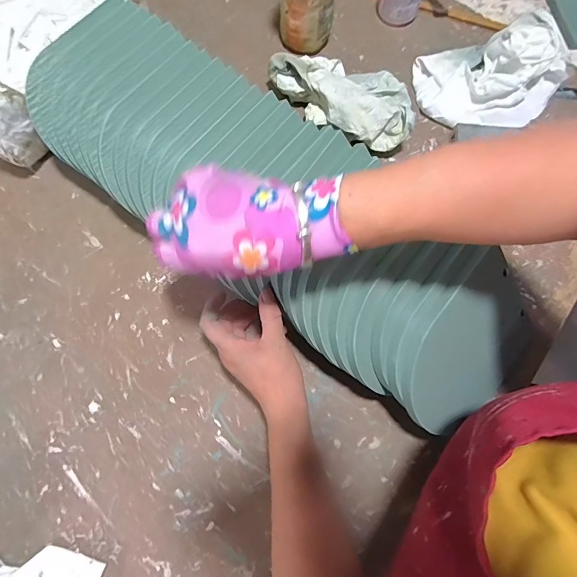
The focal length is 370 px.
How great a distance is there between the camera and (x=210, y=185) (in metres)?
0.265

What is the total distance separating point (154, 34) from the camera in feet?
1.267

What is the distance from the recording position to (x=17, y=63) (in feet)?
1.242

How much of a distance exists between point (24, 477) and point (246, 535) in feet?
0.764

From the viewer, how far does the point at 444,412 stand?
0.361 m

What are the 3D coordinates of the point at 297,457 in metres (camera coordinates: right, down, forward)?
(0.008, 0.148, 0.322)

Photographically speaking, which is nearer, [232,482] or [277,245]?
[277,245]

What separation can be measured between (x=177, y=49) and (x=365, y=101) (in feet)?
0.707

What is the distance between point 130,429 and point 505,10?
812 mm

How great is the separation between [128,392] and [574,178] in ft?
1.405

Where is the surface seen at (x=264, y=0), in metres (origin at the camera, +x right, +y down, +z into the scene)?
(-0.035, -0.430, 0.548)

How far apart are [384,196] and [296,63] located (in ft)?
1.026

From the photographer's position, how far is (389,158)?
1.588ft

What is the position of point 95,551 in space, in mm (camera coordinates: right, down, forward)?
(-188, 256, 358)

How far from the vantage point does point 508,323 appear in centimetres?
38.2

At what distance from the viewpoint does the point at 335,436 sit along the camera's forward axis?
392mm

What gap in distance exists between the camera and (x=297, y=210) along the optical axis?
0.250 m

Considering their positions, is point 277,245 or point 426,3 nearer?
point 277,245

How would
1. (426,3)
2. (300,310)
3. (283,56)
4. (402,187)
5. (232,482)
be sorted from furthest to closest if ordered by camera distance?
(426,3)
(283,56)
(232,482)
(300,310)
(402,187)

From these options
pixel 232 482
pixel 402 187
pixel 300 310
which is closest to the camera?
pixel 402 187

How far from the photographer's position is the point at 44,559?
352 mm

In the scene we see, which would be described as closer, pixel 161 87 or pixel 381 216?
pixel 381 216

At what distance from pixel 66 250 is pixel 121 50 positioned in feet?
0.746
